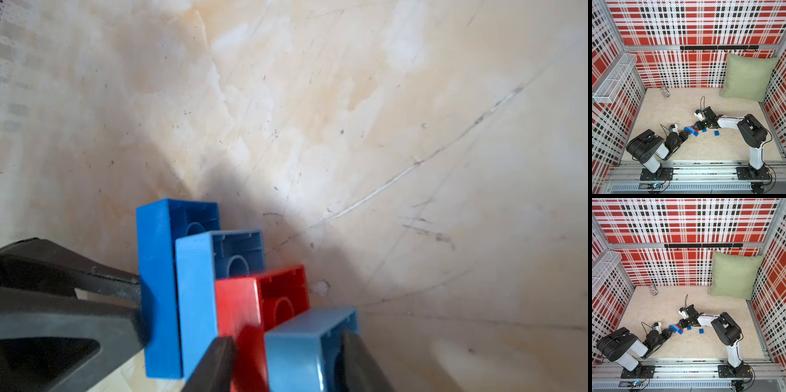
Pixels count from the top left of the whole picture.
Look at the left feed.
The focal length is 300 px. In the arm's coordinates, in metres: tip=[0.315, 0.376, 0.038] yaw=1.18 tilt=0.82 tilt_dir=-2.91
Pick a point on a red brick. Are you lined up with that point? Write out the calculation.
Red brick: at (243, 310)
Where the gripper would land if lowered vertically: (283, 360)
Gap right in the picture ~ -0.010 m
Gap up in the picture ~ 0.013 m
Picture right, in the arm's axes = (cos(yaw), sin(yaw)) = (cos(1.18), sin(1.18)) = (0.381, 0.925)
Picture up, in the arm's axes = (-sin(yaw), cos(yaw)) = (-0.925, 0.381)
Move = gap right * picture right + gap up * picture up = -0.010 * (0.381, 0.925) + 0.013 * (-0.925, 0.381) = (-0.016, -0.004) m
Target = tip + move = (0.315, 0.376) + (-0.016, -0.004) = (0.299, 0.372) m
Length of the move = sqrt((-0.016)**2 + (-0.004)**2) = 0.016 m
Lined up (within 0.02 m)? 0.016 < 0.02, so yes
